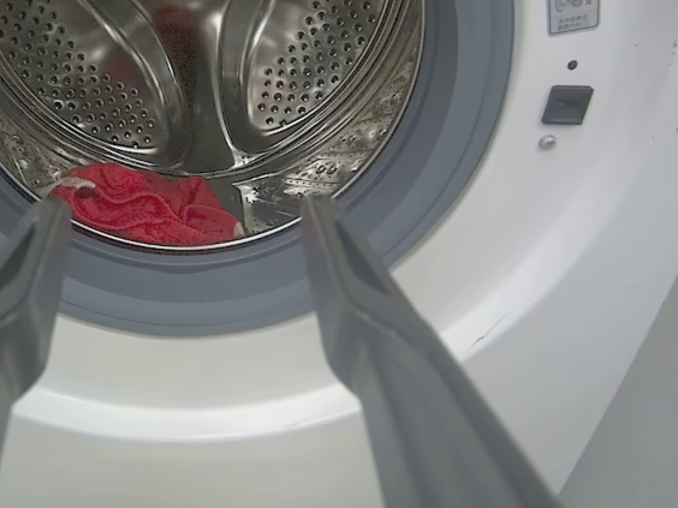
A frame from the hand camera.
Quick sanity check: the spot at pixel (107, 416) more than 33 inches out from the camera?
no

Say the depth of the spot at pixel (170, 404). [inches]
16.7 inches

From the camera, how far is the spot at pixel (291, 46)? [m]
0.744 meters

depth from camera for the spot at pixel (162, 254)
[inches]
17.5 inches

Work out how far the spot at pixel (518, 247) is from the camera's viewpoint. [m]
0.398 meters

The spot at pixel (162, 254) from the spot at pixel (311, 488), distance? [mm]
213 millimeters

